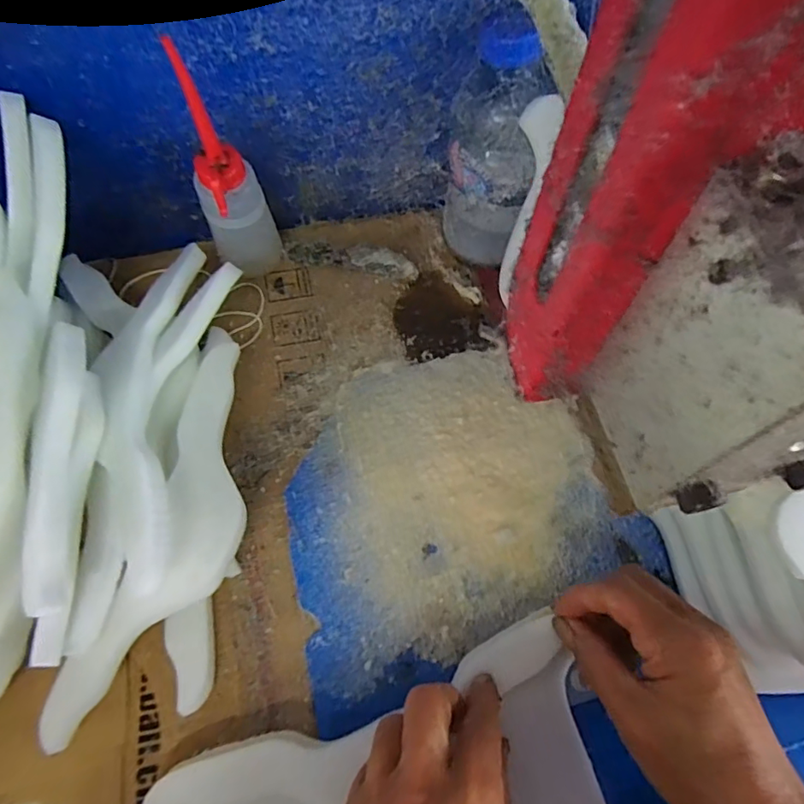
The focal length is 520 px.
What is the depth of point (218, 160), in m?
0.354
